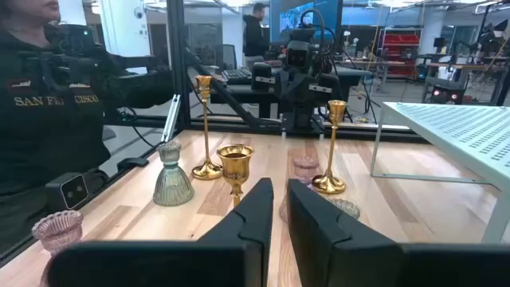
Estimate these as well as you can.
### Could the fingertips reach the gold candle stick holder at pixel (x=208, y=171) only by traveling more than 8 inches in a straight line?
Yes.

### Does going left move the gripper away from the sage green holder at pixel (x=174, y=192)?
No.

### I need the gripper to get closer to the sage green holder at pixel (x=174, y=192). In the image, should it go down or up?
Down.

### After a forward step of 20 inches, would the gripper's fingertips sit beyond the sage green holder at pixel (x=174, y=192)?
Yes.

